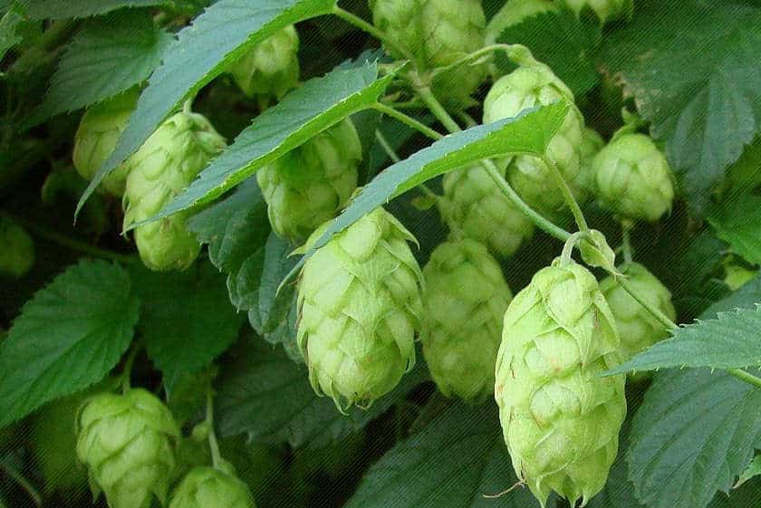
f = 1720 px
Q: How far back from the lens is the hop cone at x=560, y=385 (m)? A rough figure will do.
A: 0.33 m.
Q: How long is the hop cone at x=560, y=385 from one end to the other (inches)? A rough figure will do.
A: 2 in.
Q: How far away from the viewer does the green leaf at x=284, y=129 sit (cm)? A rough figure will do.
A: 37 cm.
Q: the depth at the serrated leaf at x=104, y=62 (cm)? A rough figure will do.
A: 46 cm.
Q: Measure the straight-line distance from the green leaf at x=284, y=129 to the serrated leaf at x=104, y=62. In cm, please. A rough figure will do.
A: 11 cm.
